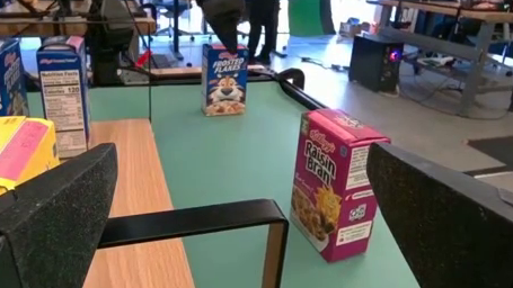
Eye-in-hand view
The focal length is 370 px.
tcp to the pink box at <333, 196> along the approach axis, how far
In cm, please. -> 17.2 centimetres forward.
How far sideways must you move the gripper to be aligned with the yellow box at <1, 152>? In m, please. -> Looks like 0.101 metres left.
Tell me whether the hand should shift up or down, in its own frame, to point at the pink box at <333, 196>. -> Go down.
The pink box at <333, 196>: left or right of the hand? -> Right, judging by the image.
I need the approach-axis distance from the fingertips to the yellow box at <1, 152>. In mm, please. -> I'd say 41 millimetres.
